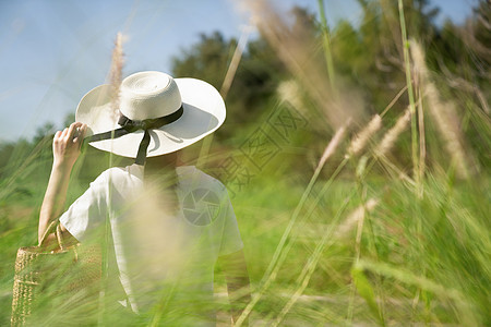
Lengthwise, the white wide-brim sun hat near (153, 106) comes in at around 0.41m.
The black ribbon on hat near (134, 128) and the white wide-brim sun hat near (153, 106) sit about 0.08m from each other.
